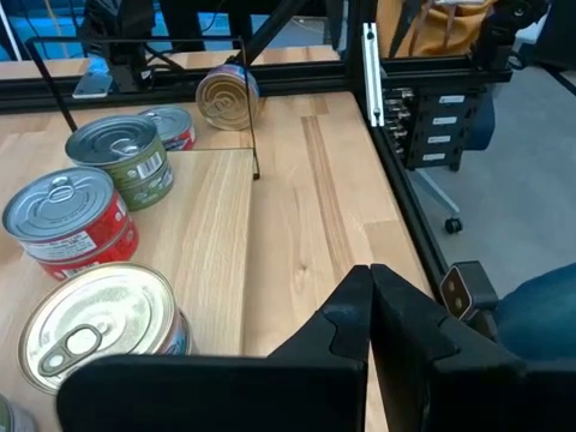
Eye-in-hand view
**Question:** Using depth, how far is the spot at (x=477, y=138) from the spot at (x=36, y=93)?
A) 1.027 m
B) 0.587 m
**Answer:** A

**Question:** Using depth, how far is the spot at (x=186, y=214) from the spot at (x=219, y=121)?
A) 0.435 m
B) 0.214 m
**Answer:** B

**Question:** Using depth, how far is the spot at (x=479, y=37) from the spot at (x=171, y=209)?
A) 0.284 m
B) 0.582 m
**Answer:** B

